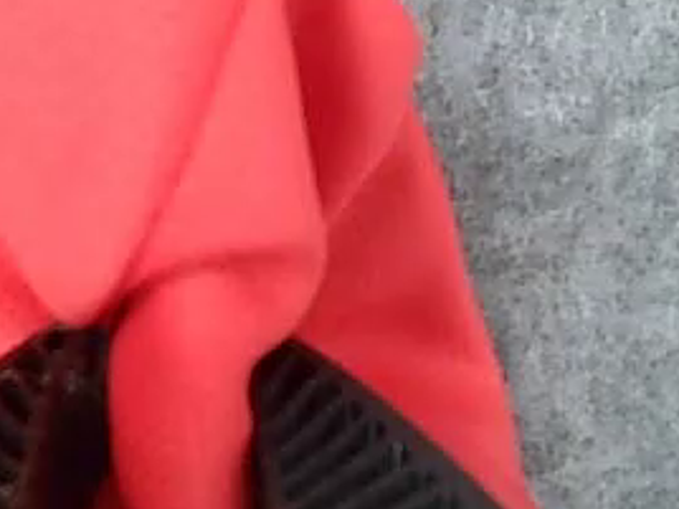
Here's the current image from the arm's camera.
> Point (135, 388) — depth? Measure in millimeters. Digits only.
117
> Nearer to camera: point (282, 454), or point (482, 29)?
point (282, 454)
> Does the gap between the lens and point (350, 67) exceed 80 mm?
Yes
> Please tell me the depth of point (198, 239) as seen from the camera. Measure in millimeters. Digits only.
117
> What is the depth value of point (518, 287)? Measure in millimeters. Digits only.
150
